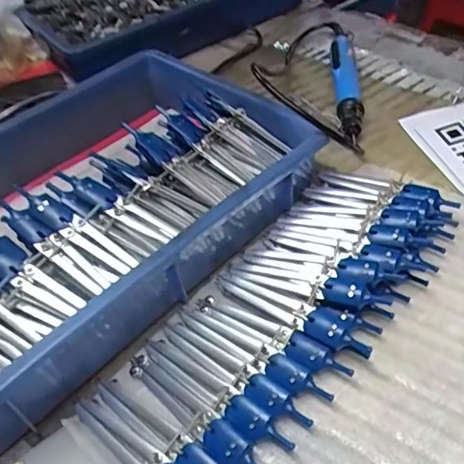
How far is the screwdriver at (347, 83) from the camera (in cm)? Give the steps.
Edge pixels: (341, 34), (354, 143)
Actual size across the view ≈ 14.4 cm
Apparent size = sqrt((354 - 341)^2 + (143 - 34)^2) = 110 px
Focal length ≈ 500 px
Depth = focal length * actual size / apparent size = 500 * 14.4 / 110 = 65.5 cm
